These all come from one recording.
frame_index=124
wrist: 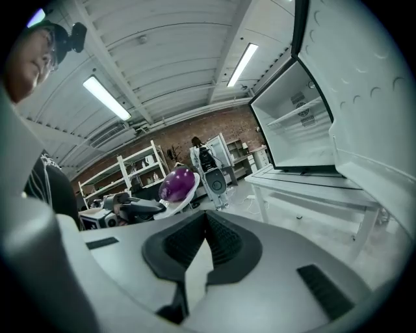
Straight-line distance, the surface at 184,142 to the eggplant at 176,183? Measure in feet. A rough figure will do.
10
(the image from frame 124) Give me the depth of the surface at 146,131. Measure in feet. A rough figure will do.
9
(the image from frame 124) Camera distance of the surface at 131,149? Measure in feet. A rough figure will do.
9
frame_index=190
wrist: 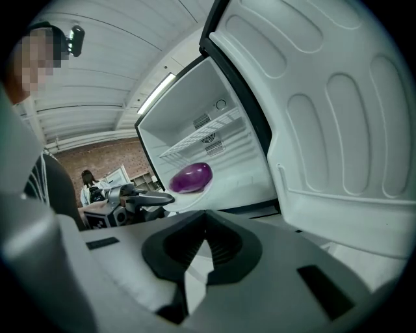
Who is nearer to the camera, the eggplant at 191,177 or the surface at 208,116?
eggplant at 191,177
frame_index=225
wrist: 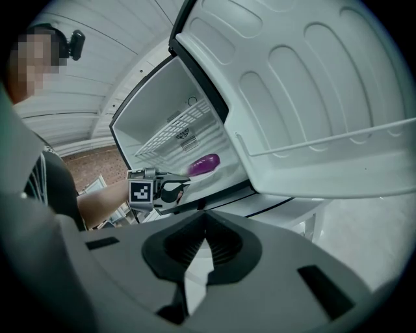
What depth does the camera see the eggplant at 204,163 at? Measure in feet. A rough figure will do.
1
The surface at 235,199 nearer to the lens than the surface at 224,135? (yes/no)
yes
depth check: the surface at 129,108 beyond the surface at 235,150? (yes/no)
yes
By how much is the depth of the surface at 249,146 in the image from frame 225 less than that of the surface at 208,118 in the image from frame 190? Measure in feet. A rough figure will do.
1
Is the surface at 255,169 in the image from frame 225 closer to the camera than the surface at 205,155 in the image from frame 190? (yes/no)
yes
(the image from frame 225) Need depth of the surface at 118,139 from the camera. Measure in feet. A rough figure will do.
1
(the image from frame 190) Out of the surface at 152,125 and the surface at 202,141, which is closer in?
surface at 152,125
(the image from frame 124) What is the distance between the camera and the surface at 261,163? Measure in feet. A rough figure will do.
10
